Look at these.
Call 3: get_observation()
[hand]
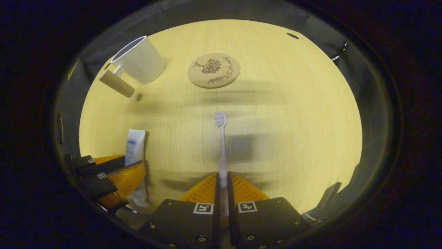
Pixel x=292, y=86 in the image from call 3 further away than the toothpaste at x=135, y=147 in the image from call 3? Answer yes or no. yes
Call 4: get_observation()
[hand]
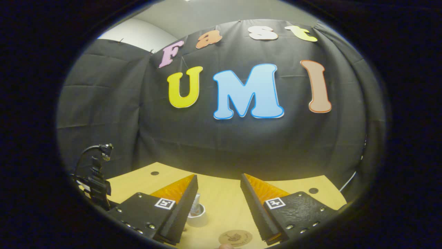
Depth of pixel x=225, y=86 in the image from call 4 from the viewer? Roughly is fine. 61 cm
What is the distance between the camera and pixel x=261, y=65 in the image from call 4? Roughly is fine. 50 cm
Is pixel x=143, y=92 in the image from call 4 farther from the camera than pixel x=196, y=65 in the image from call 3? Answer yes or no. yes
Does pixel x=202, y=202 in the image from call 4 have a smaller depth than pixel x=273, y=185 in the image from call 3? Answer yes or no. no
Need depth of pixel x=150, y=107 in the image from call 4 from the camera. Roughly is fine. 88 cm
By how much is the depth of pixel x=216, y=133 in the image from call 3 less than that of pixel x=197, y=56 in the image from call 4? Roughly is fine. 52 cm
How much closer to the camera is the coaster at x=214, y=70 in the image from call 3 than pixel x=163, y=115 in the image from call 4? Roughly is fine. 63 cm
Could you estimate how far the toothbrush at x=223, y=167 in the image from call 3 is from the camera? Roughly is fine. 15 cm
